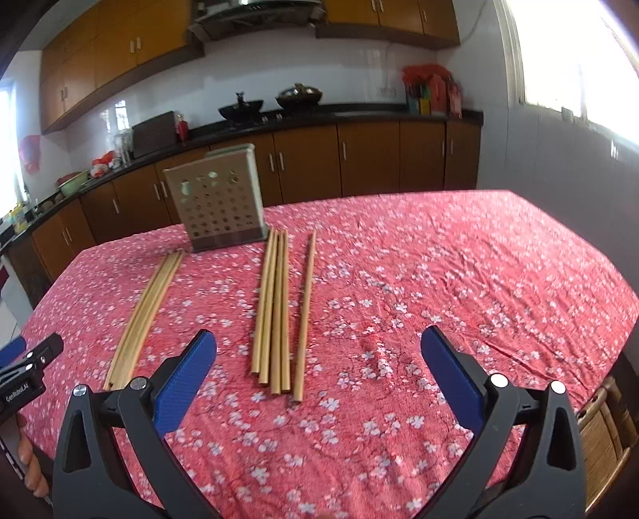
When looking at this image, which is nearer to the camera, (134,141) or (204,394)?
(204,394)

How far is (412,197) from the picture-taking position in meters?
0.490

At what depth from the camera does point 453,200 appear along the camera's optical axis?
0.468m

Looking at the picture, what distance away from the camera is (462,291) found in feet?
0.790

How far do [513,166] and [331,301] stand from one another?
176.1cm

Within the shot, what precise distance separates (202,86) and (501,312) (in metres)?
2.128

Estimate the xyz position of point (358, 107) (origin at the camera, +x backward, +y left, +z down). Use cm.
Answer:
(-170.8, -32.1, -122.9)

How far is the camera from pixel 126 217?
1.283 metres

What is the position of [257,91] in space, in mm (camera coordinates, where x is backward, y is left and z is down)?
(-1515, 468, -1278)

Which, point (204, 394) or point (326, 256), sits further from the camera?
point (326, 256)

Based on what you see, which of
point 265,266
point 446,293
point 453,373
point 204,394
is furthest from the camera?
point 265,266

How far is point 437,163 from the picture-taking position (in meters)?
1.501

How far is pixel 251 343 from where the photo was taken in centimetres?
21.4

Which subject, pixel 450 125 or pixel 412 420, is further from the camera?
pixel 450 125

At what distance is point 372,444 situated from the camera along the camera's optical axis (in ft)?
0.427

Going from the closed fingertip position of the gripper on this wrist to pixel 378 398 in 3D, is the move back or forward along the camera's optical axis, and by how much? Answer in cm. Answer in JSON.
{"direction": "forward", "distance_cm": 3.1}

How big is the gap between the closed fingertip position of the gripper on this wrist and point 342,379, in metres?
0.077

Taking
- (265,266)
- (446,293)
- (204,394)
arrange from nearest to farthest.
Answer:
1. (204,394)
2. (446,293)
3. (265,266)

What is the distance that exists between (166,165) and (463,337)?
1579 millimetres

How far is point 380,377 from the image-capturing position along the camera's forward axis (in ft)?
0.570

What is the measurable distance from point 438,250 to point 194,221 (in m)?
0.356

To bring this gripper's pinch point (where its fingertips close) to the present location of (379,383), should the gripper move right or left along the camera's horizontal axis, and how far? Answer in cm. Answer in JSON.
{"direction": "right", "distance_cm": 4.5}

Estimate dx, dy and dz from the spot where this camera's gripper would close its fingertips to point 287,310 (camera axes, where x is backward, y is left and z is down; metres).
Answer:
(-0.111, 0.032, 0.014)

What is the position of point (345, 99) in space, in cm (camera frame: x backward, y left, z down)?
(-166.6, -20.9, -127.7)

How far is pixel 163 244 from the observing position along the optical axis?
1.318 ft

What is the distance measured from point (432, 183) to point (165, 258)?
5.646ft

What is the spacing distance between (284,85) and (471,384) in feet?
6.668
